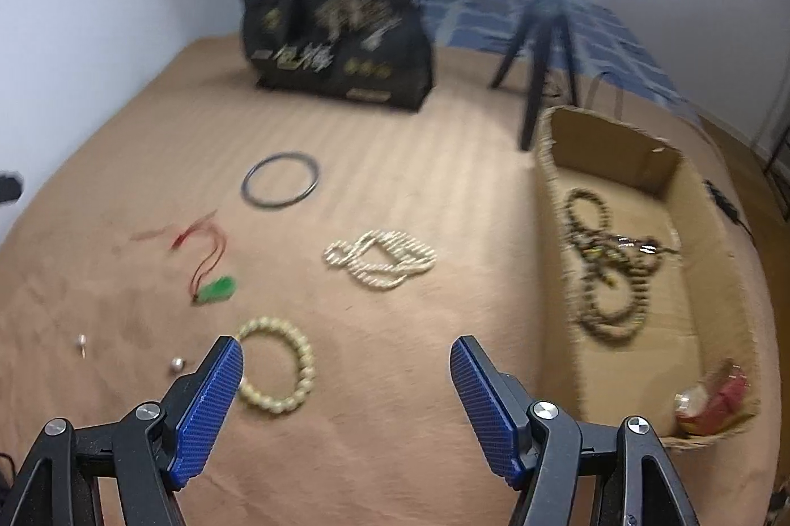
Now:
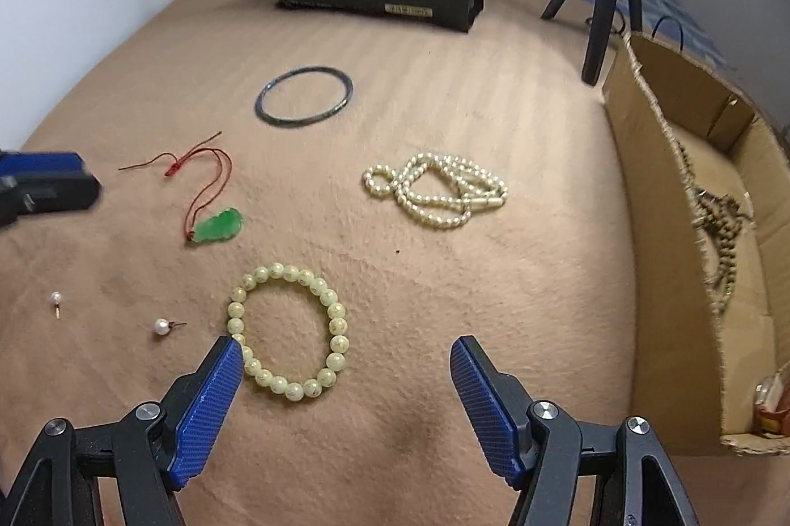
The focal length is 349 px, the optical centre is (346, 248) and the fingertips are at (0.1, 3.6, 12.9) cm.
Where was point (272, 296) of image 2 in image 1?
[259, 341]
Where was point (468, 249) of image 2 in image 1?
[402, 304]
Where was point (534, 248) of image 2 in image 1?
[454, 300]
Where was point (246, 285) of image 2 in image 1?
[240, 334]
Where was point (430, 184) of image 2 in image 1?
[376, 255]
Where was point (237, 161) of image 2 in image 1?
[230, 237]
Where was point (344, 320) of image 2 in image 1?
[311, 356]
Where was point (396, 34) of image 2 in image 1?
[358, 118]
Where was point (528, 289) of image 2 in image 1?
[447, 331]
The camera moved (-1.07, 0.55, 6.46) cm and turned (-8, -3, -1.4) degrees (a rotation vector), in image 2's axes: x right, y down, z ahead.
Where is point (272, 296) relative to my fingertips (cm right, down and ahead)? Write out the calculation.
Same point in image 1: (259, 341)
Lens distortion: small
Corrected for the turn = (259, 341) rotated by (8, 3, 1.4) degrees = (279, 288)
Shift in y = 288 - 296 = -8 px, too small to triangulate
Depth by eye: about 16.1 cm
Right of the camera = (x - centre x) * depth / focal length = (272 - 346) * 16.1 / 349 = -3.4 cm
Down from the camera = (y - centre y) * depth / focal length = (296 - 248) * 16.1 / 349 = 2.2 cm
Offset = (right, down, depth) - fingertips = (-3.4, 2.2, 16.1) - (0.1, 3.6, 12.9) = (-3.5, -1.4, 3.2) cm
If I closed now, would that point be between the fingertips? no
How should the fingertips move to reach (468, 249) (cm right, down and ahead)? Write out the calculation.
Same point in image 1: (402, 304)
Lens distortion: too large to triangulate
Depth by eye: about 15.9 cm
Right of the camera: about 5.8 cm
Down from the camera: about 0.0 cm
Offset = (right, down, depth) - fingertips = (5.8, 0.0, 15.9) - (0.1, 3.6, 12.9) = (5.7, -3.6, 3.0) cm
If I closed now, would that point be between the fingertips? no
